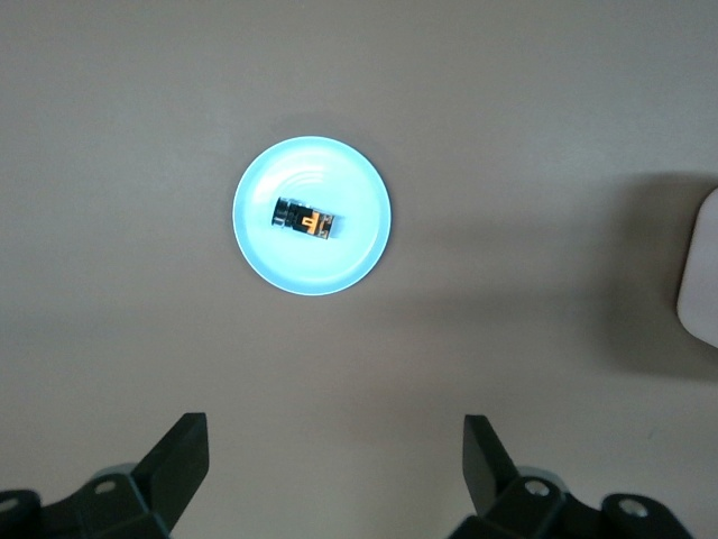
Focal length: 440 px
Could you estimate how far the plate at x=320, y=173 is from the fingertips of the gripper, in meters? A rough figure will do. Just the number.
0.39
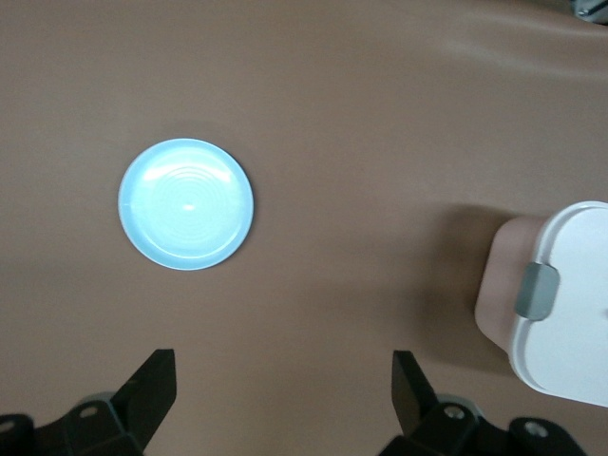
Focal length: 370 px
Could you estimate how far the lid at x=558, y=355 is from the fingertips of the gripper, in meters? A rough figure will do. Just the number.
0.42
